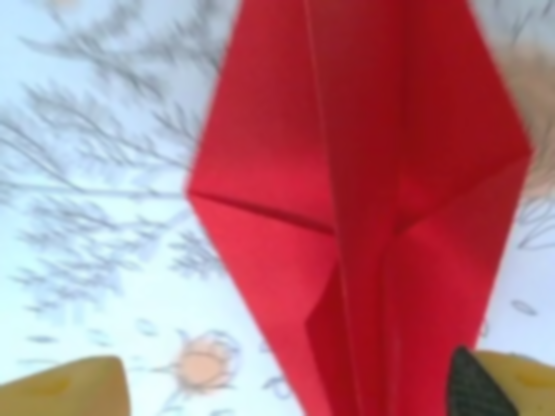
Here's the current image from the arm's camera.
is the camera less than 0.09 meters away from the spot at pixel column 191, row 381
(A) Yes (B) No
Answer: (B)
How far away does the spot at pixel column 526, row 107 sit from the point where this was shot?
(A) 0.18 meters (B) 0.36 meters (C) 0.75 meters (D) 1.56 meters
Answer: (A)
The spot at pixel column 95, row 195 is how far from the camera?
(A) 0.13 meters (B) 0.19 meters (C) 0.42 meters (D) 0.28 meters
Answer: (B)
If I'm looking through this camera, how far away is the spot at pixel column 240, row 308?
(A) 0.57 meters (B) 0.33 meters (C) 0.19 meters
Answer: (C)
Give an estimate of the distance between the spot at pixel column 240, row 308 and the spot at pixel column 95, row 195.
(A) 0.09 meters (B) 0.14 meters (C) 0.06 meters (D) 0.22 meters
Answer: (C)
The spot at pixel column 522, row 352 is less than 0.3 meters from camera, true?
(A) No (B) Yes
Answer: (B)
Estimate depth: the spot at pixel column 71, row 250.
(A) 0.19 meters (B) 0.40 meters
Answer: (A)
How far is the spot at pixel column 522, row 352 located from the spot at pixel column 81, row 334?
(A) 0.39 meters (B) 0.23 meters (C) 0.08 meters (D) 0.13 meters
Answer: (D)
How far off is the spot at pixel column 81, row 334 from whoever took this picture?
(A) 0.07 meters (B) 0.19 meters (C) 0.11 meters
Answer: (B)
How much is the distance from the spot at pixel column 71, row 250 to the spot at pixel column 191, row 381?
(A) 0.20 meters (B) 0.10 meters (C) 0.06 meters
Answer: (C)
